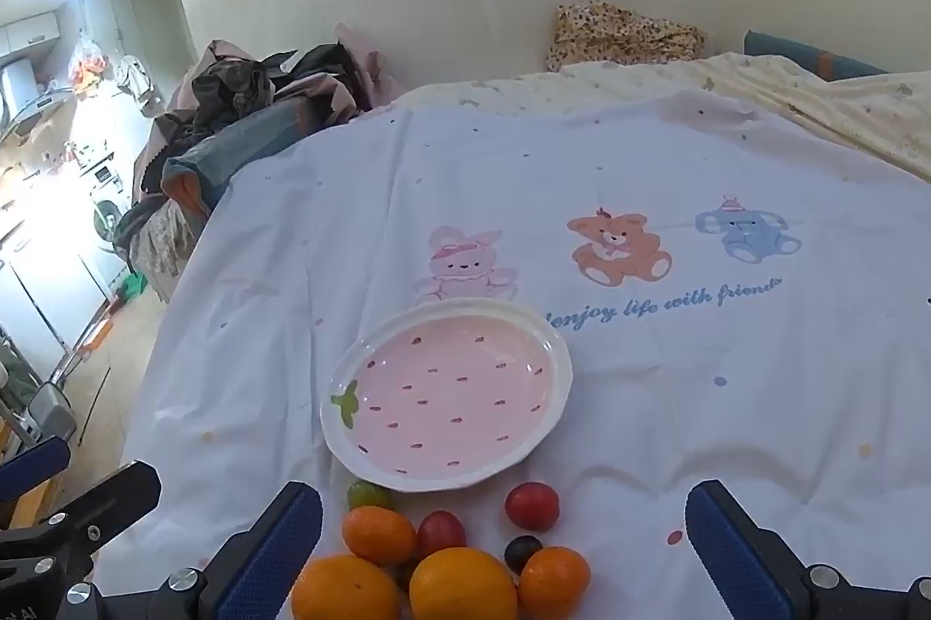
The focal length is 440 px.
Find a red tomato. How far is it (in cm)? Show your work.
Location: (531, 505)
Edge pixels: (504, 507), (559, 507)
Size in pixels = 559 - 504 = 55 px
True size ≈ 3.3 cm
Depth = focal length * true size / size in pixels = 440 * 3.3 / 55 = 26.4 cm
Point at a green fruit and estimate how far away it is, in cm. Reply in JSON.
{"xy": [361, 492], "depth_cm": 27.4}
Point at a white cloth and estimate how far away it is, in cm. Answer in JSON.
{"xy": [837, 351], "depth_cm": 29.9}
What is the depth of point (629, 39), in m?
1.285
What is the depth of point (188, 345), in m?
0.419
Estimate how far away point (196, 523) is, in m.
0.263
